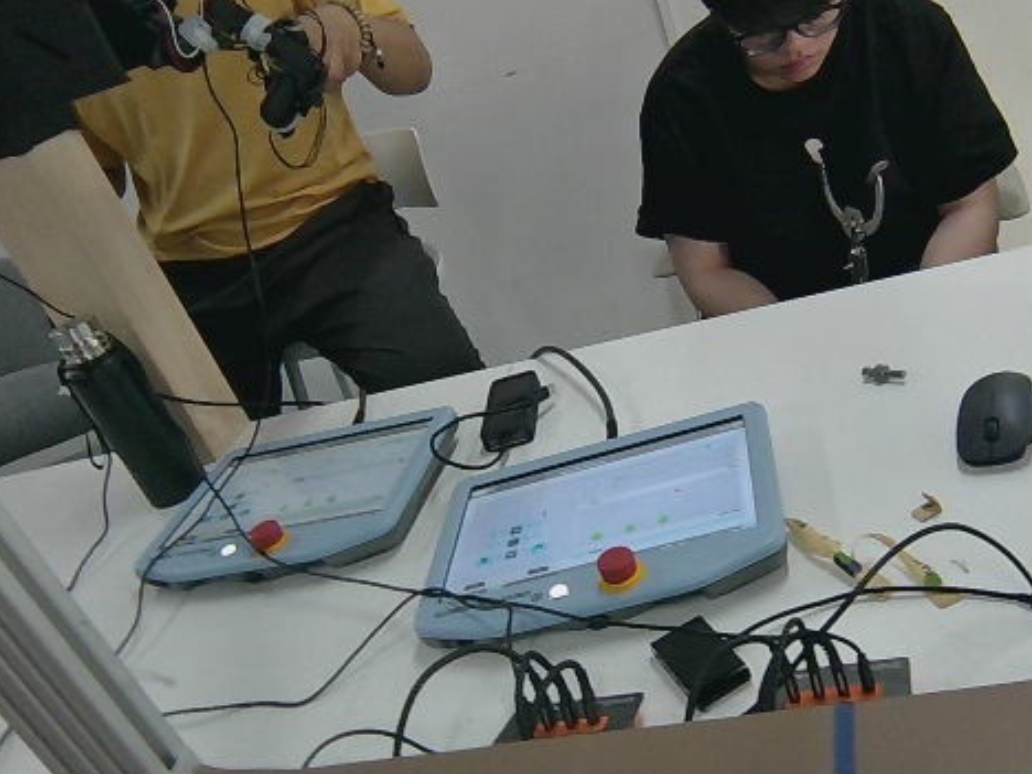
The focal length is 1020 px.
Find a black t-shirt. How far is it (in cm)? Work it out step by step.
Pixel: (900, 98)
Opposite edges: (642, 193), (985, 93)
Size in the image = sqrt((985 - 642)^2 + (193 - 93)^2) = 357 px
Actual size: about 50.0 cm
Distance = focal length * actual size / size in the image = 1020 * 50.0 / 357 = 142.9 cm
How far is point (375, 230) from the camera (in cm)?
157.1
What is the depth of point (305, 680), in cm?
82.4
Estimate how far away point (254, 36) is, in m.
1.03
